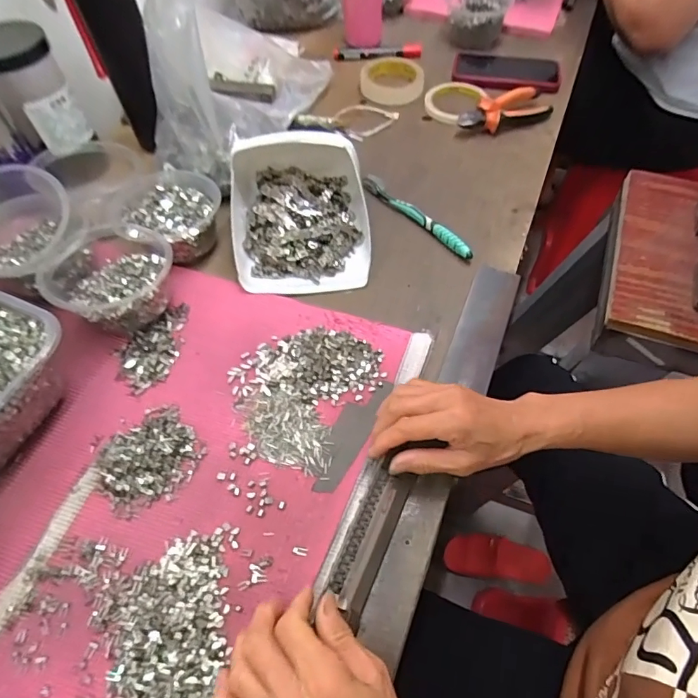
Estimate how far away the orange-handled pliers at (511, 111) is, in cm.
68.9
